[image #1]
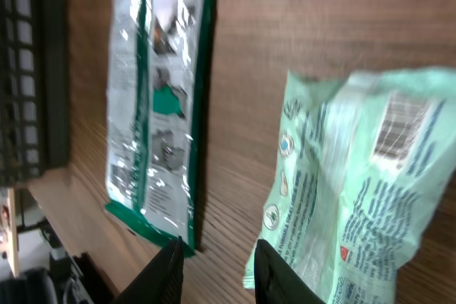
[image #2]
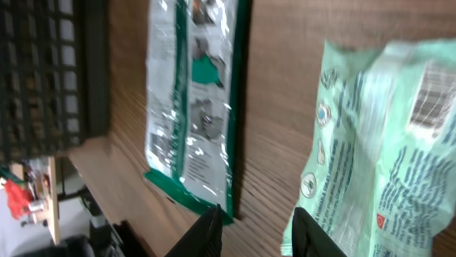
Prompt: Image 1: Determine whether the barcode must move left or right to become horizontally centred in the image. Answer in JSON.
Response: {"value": "left"}

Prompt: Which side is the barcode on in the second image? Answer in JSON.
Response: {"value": "right"}

